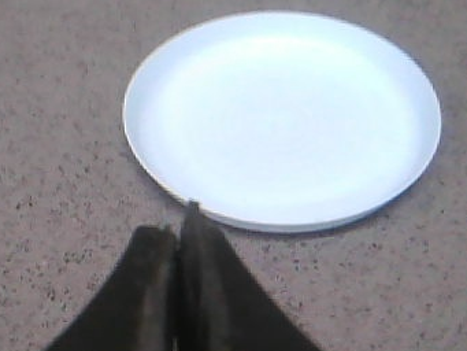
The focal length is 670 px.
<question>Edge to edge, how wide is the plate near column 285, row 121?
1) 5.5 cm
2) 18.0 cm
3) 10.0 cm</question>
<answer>2</answer>
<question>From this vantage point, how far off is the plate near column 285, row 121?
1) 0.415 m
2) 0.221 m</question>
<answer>1</answer>
